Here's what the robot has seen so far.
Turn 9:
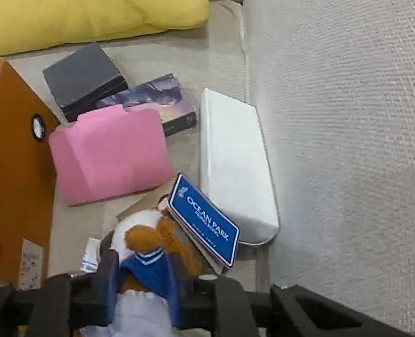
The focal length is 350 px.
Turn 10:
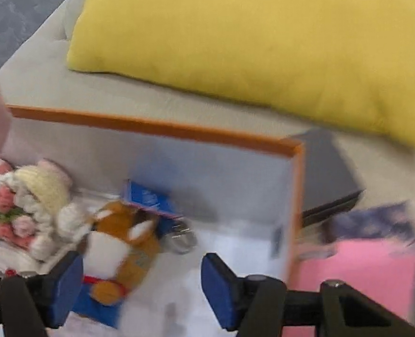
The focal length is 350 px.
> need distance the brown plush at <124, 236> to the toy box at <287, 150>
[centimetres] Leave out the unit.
13.0
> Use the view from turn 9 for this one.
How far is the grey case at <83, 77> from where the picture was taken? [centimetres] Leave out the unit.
36.0
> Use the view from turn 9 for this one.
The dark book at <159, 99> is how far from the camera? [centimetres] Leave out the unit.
34.8
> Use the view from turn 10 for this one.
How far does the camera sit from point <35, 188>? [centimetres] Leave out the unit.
23.9
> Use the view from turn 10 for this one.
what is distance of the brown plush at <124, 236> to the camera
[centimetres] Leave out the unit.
24.6
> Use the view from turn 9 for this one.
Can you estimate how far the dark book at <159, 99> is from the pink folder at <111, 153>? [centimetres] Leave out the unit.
7.5
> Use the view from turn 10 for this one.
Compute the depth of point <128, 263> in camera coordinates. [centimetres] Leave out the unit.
24.4
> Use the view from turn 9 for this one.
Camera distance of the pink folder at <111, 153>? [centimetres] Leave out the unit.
31.7
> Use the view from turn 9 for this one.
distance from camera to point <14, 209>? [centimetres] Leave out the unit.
25.8
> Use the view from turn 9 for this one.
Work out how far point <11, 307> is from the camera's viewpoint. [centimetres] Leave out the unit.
7.3
